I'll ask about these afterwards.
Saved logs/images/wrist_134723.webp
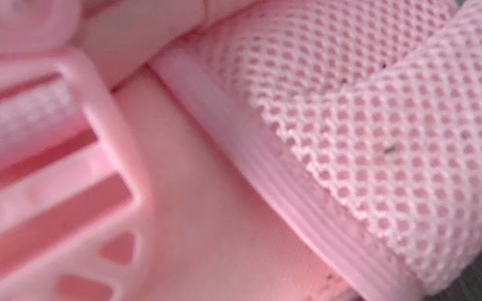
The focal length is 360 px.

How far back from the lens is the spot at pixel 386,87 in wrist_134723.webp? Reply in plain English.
Depth: 66 mm.
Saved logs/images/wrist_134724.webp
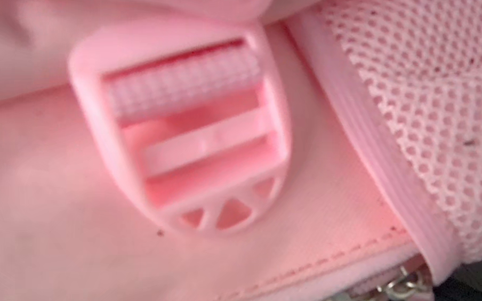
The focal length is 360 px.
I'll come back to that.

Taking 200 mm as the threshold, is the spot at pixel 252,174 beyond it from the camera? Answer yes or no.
no
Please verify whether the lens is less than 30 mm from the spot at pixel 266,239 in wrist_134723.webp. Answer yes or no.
no
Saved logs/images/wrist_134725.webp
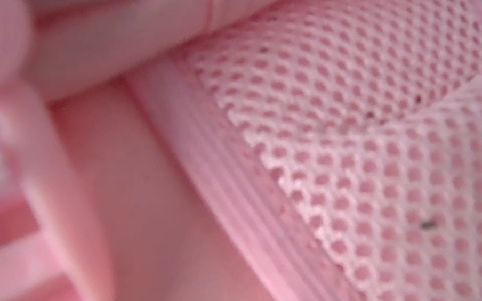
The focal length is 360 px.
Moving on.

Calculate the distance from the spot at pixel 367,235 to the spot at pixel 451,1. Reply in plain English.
My estimate is 49 mm.
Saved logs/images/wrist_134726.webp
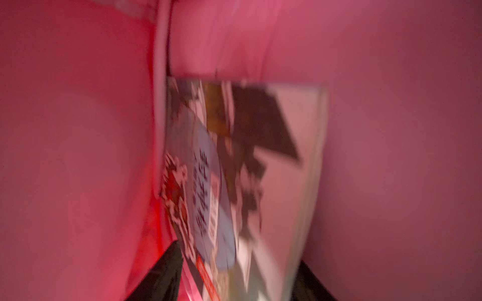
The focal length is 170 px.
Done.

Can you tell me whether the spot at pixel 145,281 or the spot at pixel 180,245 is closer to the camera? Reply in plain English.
Closer: the spot at pixel 145,281
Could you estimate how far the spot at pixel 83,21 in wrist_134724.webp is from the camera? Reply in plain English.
Its depth is about 65 mm.
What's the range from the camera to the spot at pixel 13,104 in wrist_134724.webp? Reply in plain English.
It's roughly 70 mm from the lens.
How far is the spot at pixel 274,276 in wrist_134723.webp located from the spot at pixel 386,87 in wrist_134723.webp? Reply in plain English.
Straight line: 40 mm.
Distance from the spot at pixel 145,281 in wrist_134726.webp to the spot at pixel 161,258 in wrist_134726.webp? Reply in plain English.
Looks like 12 mm.
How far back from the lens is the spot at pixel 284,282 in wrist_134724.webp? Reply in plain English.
That's 74 mm.
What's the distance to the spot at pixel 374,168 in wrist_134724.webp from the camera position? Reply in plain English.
Its depth is about 71 mm.
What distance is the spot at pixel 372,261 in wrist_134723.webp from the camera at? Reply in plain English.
It's about 59 mm away.
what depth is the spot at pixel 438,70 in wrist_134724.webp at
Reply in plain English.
It's about 73 mm away.
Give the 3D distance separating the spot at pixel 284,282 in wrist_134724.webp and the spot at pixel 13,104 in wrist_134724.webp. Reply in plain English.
I'd say 56 mm.
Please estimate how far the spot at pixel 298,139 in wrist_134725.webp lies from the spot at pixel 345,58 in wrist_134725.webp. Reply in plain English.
The distance is about 17 mm.
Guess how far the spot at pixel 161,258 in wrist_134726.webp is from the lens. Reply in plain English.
Approximately 77 mm.
